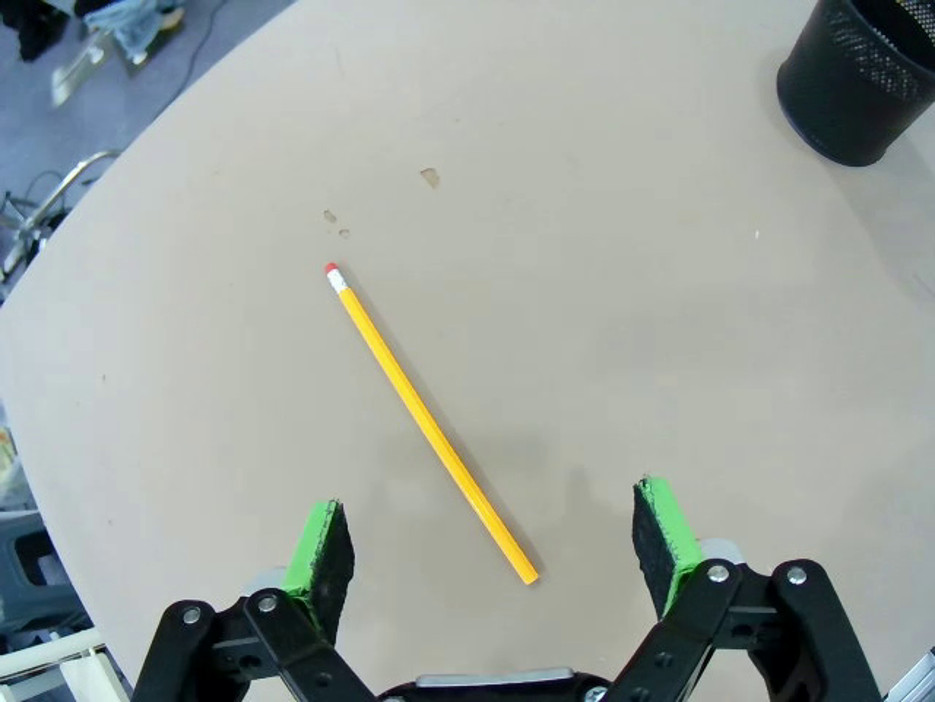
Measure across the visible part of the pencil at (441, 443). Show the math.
Physical size ≈ 18.7 cm
Edge pixels: (325, 266), (533, 583)
Size in the image = √((533 - 325)² + (583 - 266)²) = 379 px
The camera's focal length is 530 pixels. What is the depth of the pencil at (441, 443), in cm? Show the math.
Distance from the camera = focal length × physical size / size in the image = 530 × 18.7 / 379 = 26.2 cm
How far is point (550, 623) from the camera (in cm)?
23.2
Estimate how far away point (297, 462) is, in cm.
26.1
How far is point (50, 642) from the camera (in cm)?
61.8
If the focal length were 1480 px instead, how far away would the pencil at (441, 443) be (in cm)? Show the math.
Distance from the camera = focal length × physical size / size in the image = 1480 × 18.7 / 379 = 73.0 cm
